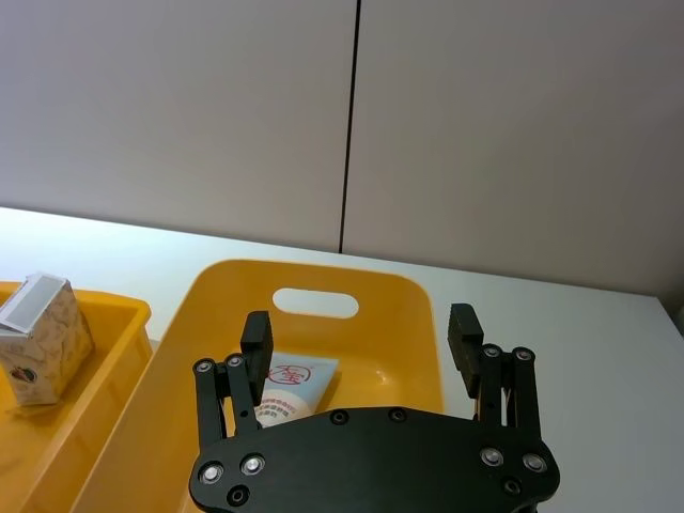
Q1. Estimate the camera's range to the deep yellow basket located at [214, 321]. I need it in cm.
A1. about 38.0 cm

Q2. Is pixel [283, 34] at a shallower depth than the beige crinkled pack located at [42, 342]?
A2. no

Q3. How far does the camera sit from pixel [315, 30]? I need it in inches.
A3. about 15.6 in

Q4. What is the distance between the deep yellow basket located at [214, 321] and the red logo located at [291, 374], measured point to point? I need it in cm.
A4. about 8.6 cm

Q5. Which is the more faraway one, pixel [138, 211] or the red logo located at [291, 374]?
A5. pixel [138, 211]

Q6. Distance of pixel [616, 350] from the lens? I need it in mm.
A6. about 479 mm

